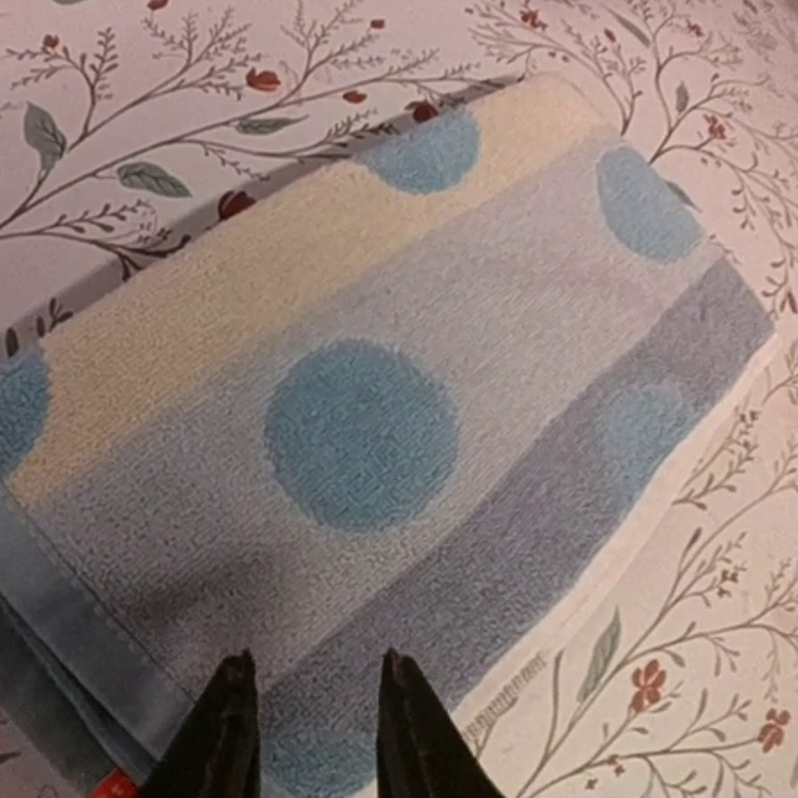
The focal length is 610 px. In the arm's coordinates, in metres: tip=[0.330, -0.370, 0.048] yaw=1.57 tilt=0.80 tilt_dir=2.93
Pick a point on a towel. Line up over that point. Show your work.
Towel: pixel (406, 407)
Spot straight below the gripper: (291, 659)
Gap right in the image ≈ 0.027 m
Gap up in the image ≈ 0.057 m
Image right, in the arm's axes = (cos(yaw), sin(yaw)) = (cos(1.57), sin(1.57)) = (0.001, 1.000)
Image up, in the arm's axes = (-sin(yaw), cos(yaw)) = (-1.000, 0.001)
Move = gap right × image right + gap up × image up = 0.027 × (0.001, 1.000) + 0.057 × (-1.000, 0.001) = (-0.057, 0.027) m
Target = tip + move = (0.330, -0.370) + (-0.057, 0.027) = (0.273, -0.343) m
Length of the move = √((-0.057)² + 0.027²) = 0.063 m
Lined up already (within 0.02 m)? 0.063 ≥ 0.02, so no
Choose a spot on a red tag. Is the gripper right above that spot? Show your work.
Red tag: pixel (120, 786)
Spot straight below the gripper: (291, 659)
Gap right in the image ≈ -0.037 m
Gap up in the image ≈ -0.031 m
Image right, in the arm's axes = (cos(yaw), sin(yaw)) = (cos(1.57), sin(1.57)) = (0.001, 1.000)
Image up, in the arm's axes = (-sin(yaw), cos(yaw)) = (-1.000, 0.001)
Move = gap right × image right + gap up × image up = -0.037 × (0.001, 1.000) + (-0.031) × (-1.000, 0.001) = (0.031, -0.037) m
Target = tip + move = (0.330, -0.370) + (0.031, -0.037) = (0.361, -0.407) m
Length of the move = √(0.031² + (-0.037)²) = 0.048 m
Lined up (within 0.02 m)? 0.048 ≥ 0.02, so no
